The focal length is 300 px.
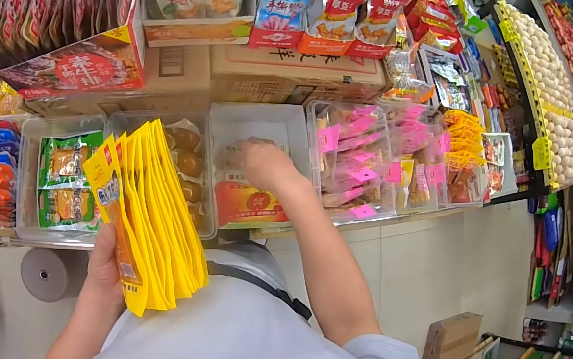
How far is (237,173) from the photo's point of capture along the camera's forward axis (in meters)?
0.503

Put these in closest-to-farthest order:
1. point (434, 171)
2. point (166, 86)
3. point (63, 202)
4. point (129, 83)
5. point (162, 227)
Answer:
1. point (162, 227)
2. point (129, 83)
3. point (166, 86)
4. point (63, 202)
5. point (434, 171)

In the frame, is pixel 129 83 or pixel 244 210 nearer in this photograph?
pixel 129 83

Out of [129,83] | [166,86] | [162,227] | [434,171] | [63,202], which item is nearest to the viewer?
[162,227]

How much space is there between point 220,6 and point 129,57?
12.7cm

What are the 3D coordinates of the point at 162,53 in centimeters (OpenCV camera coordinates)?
(-16.5, -17.4, 36.2)

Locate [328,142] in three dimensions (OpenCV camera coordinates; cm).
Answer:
(6.7, -5.6, 46.5)

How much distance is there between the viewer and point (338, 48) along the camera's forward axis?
41.0 cm

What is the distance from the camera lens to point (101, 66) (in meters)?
0.262

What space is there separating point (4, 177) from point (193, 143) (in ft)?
1.045

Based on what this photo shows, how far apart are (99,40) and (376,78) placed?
15.73 inches

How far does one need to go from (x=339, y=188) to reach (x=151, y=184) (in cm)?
30.1

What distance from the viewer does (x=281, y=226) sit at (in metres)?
0.521

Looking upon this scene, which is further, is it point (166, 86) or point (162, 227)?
point (166, 86)

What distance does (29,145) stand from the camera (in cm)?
36.8

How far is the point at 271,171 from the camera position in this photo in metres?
0.419

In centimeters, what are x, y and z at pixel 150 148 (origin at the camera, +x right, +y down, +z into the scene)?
(-13.3, -3.0, 27.3)

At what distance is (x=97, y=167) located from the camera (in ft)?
0.954

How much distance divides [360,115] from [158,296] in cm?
41.1

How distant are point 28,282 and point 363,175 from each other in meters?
1.267

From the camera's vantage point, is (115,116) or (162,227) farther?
(115,116)

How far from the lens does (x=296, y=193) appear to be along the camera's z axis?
0.408 metres

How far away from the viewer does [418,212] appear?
1.964 ft
